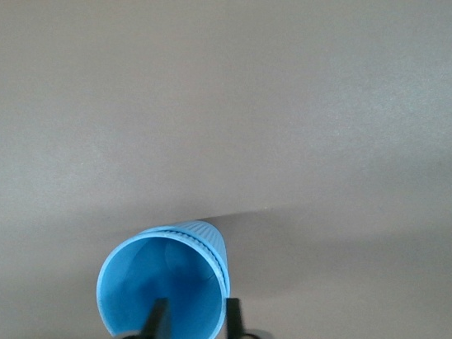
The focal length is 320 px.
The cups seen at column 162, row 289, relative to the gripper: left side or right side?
left

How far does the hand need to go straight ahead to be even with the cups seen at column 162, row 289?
10.1 cm

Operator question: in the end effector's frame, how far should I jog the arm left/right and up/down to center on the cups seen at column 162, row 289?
left by 3.5 cm; down by 2.7 cm

